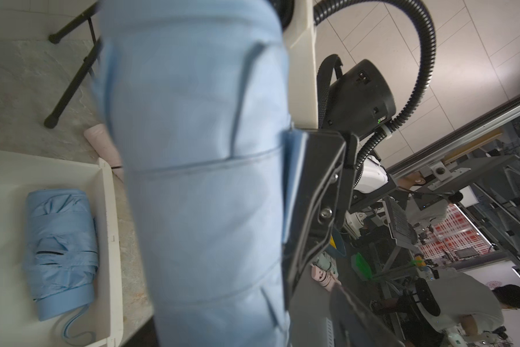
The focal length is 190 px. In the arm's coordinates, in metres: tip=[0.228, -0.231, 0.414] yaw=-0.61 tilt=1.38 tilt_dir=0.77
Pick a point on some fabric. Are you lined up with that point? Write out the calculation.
Fabric: at (60, 263)
Spot straight below the gripper: (263, 291)
Error right in the image ~ -0.098 m
Error up in the image ~ 0.089 m
Image right, in the arm's axes = (cos(yaw), sin(yaw)) = (cos(-0.61), sin(-0.61)) = (0.820, -0.573)
Image up, in the arm's axes = (-sin(yaw), cos(yaw)) = (0.573, 0.820)
Move = error right * image right + error up * image up = -0.098 * (0.820, -0.573) + 0.089 * (0.573, 0.820) = (-0.029, 0.129) m
Goal = tip + move = (0.228, -0.231) + (-0.029, 0.129) = (0.199, -0.102) m
Length of the move = sqrt((-0.029)**2 + 0.129**2) = 0.132 m
Lined up (within 0.02 m)? 0.132 >= 0.02, so no
